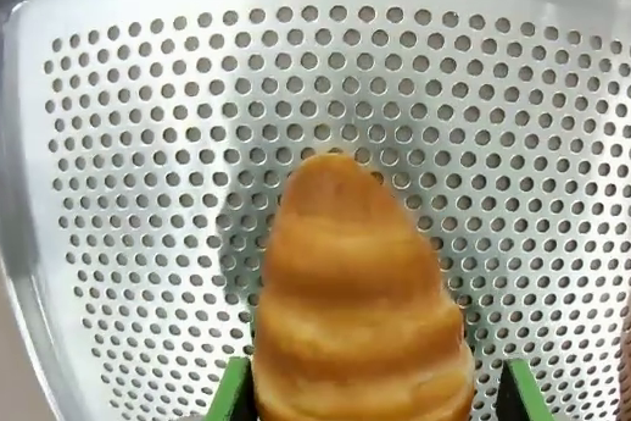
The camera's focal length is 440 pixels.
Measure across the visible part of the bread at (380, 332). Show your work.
Real size: about 6.3 cm
Endpoints: (251, 363), (462, 313)
Size in pixels = sqrt((462 - 251)^2 + (363 - 313)^2) = 217 px
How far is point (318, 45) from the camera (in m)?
0.118
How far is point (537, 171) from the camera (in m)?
0.135
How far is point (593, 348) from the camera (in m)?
0.163
